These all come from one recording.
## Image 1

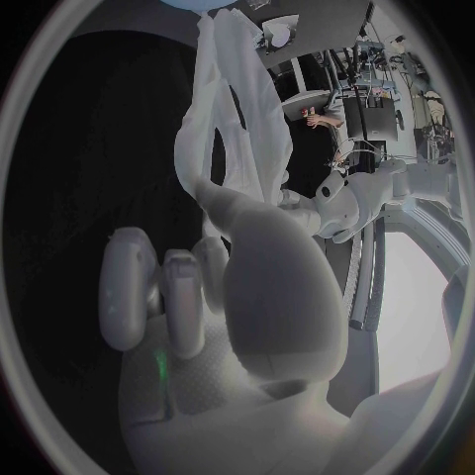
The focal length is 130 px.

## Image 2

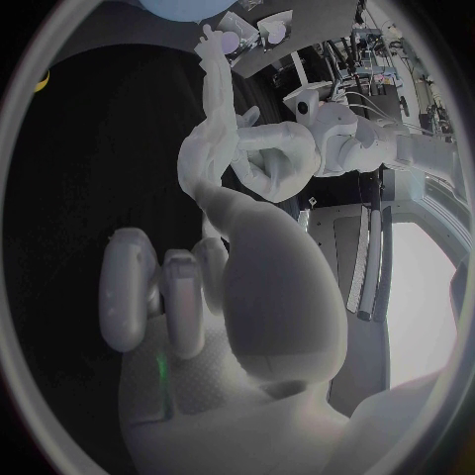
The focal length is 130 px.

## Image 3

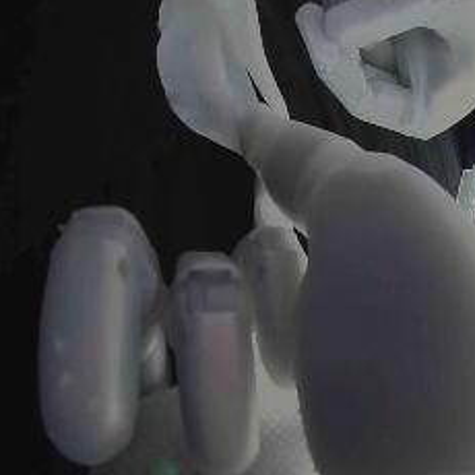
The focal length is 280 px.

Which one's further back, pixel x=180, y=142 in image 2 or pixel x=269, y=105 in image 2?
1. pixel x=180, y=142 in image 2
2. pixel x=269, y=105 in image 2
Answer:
2. pixel x=269, y=105 in image 2
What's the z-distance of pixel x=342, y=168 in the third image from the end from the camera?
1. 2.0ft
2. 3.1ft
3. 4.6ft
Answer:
3. 4.6ft
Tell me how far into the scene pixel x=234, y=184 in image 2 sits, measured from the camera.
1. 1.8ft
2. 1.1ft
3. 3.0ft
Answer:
3. 3.0ft
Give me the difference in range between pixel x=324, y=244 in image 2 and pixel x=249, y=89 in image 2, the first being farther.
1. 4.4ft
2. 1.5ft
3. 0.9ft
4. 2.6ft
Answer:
2. 1.5ft
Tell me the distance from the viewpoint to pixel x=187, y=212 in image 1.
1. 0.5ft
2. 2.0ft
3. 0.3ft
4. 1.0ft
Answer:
2. 2.0ft
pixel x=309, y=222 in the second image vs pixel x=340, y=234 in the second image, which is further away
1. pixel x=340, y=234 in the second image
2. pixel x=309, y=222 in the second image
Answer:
2. pixel x=309, y=222 in the second image
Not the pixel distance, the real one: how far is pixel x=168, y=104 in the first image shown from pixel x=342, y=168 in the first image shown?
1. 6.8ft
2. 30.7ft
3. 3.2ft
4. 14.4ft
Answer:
1. 6.8ft
